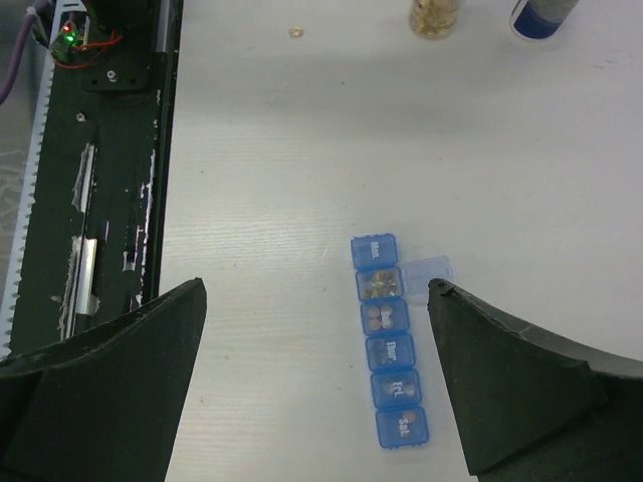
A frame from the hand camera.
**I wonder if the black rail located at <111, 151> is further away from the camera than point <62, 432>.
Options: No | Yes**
Yes

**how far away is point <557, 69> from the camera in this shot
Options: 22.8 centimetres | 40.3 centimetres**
40.3 centimetres

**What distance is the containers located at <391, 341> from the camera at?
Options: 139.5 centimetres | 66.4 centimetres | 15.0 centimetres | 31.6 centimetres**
31.6 centimetres

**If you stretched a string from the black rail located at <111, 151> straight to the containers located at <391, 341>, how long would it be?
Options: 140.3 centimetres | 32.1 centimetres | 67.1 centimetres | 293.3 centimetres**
32.1 centimetres

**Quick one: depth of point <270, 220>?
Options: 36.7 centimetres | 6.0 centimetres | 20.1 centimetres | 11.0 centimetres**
36.7 centimetres

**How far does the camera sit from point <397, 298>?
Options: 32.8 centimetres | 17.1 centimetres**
32.8 centimetres

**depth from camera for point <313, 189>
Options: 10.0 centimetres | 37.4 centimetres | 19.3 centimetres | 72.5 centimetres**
37.4 centimetres

